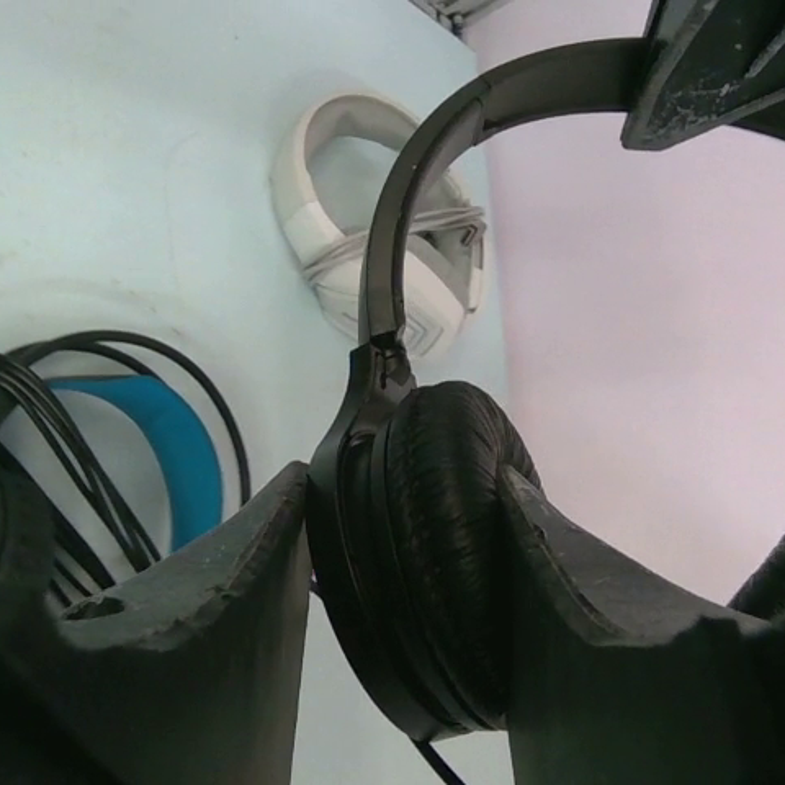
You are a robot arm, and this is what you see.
Question: If the white headphones were moved to exactly where the earcup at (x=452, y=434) is, would it look smaller in the photo? Return JSON.
Answer: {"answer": "no"}

Question: If pixel size alone were used to judge real size, would that method underestimate or overestimate the white headphones relative to the earcup? Return JSON.
Answer: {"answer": "underestimate"}

Question: Starting a slow upward pan at the bottom of the picture, which would a viewer see before the other: the white headphones or the earcup? Return JSON.
Answer: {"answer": "the earcup"}

